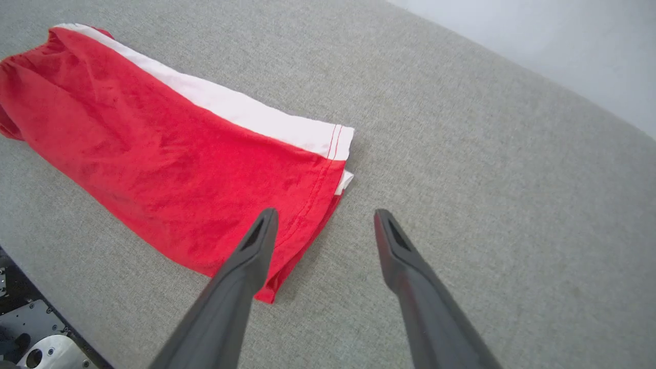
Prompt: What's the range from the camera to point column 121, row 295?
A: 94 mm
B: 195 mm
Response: B

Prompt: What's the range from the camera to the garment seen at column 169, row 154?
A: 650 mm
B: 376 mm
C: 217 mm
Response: C

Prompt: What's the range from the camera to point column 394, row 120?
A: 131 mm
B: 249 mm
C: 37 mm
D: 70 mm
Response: B

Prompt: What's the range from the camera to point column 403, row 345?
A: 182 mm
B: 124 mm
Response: A

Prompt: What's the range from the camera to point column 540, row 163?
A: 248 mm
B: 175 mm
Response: A

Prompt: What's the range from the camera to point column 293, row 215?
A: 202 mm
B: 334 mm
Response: A

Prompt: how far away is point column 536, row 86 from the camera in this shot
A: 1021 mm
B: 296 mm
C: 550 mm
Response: B

